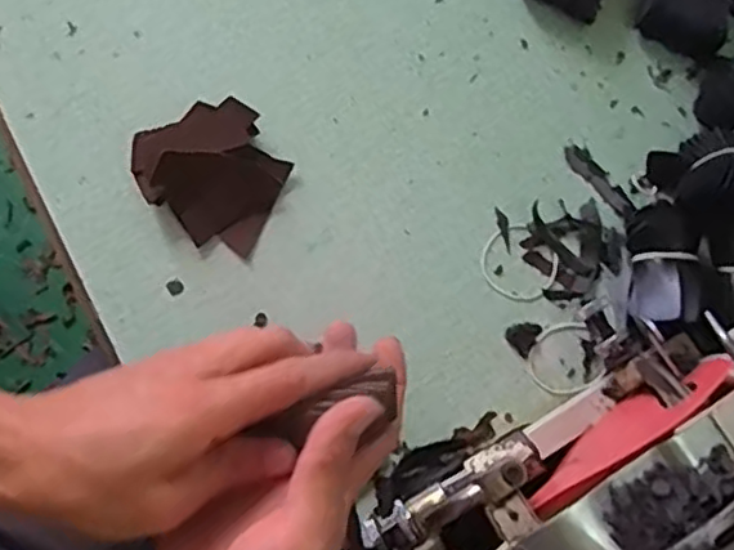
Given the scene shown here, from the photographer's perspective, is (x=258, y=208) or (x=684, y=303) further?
(x=258, y=208)

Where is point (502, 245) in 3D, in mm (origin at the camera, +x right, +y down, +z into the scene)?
(93, -21, 526)

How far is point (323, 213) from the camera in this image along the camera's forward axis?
20.97 inches

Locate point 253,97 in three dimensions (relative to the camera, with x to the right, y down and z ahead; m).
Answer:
(-0.080, -0.126, 0.538)

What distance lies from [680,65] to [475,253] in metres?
0.203

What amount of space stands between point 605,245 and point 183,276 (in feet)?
0.949

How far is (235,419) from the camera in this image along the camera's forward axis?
0.325m

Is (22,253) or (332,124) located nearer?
(332,124)

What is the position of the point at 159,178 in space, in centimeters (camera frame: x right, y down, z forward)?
(-13.7, -6.4, 50.9)

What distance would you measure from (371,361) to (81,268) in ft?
0.859

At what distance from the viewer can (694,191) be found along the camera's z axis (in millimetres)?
472

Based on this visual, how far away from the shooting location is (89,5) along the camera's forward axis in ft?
1.807

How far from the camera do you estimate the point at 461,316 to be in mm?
520

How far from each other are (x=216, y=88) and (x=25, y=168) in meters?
0.146

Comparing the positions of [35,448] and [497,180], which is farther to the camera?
[497,180]

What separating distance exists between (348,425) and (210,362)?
0.251ft

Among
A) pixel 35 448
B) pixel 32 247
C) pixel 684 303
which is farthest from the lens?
pixel 32 247

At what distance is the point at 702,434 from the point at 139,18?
452 mm

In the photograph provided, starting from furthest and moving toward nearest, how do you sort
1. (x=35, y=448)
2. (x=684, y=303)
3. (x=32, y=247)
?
(x=32, y=247) → (x=684, y=303) → (x=35, y=448)

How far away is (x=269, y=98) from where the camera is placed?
0.538m

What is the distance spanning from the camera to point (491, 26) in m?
0.548

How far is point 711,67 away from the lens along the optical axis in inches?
20.99

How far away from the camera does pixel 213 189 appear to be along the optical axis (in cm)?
51.4
